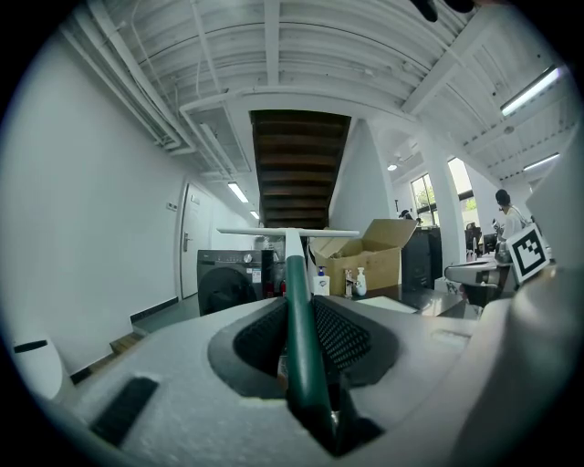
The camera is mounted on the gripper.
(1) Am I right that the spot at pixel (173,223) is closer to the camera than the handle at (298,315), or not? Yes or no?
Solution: No
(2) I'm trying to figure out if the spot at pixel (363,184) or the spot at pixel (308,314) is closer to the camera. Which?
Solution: The spot at pixel (308,314)
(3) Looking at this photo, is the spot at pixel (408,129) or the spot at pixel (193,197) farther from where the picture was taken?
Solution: The spot at pixel (193,197)
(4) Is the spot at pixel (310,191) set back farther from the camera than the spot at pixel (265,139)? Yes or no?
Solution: Yes
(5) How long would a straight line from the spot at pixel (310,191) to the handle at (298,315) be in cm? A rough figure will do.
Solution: About 232 cm
